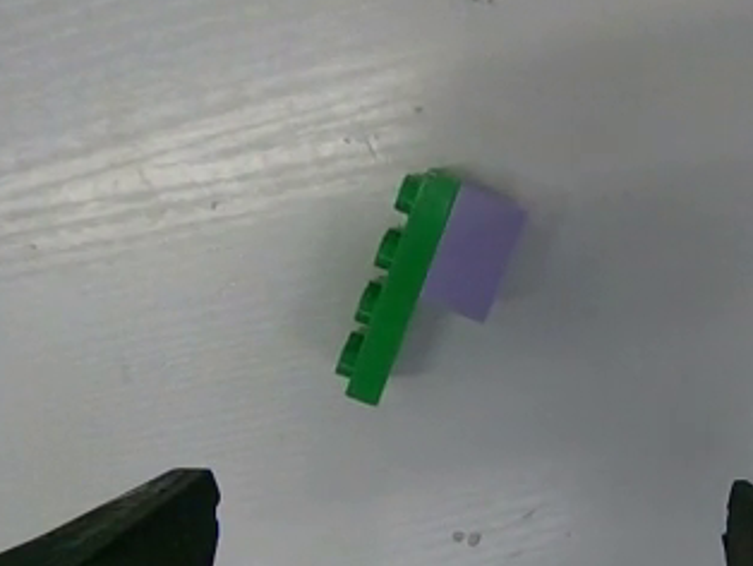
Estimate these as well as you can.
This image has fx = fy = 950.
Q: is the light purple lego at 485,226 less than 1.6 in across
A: Yes
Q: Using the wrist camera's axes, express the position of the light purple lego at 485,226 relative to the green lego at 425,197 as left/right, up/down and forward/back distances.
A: Right 0.6 in / down 0.3 in / forward 0.1 in
